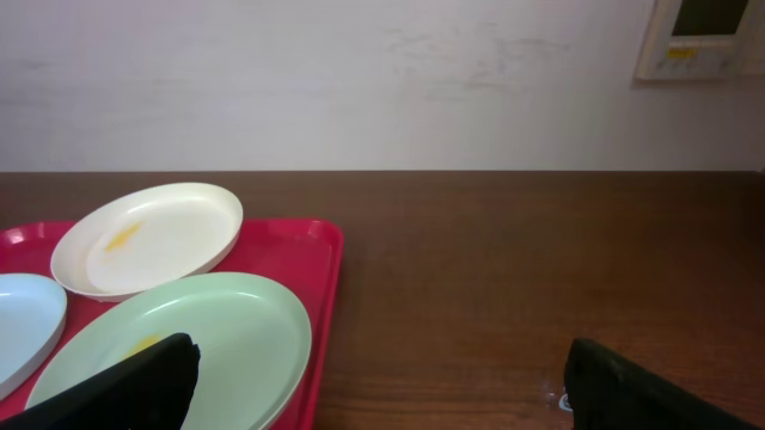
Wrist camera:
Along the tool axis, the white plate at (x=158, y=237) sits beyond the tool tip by 12.4 inches.
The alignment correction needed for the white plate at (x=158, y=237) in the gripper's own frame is 10.0 inches left and 5.3 inches down.
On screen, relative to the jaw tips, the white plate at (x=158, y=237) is higher.
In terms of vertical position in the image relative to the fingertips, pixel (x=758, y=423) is further down.
